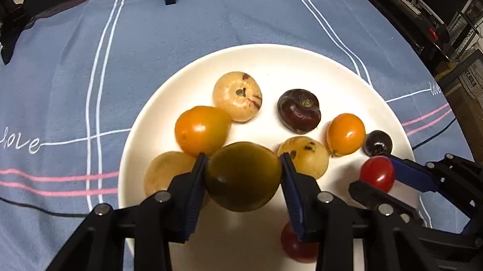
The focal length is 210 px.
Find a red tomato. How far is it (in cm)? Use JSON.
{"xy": [378, 169], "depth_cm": 12.5}
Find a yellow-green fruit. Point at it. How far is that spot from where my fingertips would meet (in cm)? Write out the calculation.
Where the fingertips would meet: at (242, 158), depth ≈ 13.1 cm
Yellow-green fruit: at (243, 173), depth ≈ 9.4 cm
Forward = object depth - fingertip depth = 9.4 - 13.1 = -3.7 cm
Right of the fingertips ≈ 0.1 cm
Down from the fingertips ≈ -0.3 cm
Distance = √(forward² + right² + down²) = √((-3.7)² + 0.1² + (-0.3)²) = 3.7 cm
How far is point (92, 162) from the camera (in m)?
0.141
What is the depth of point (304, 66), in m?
0.203
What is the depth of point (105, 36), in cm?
22.2
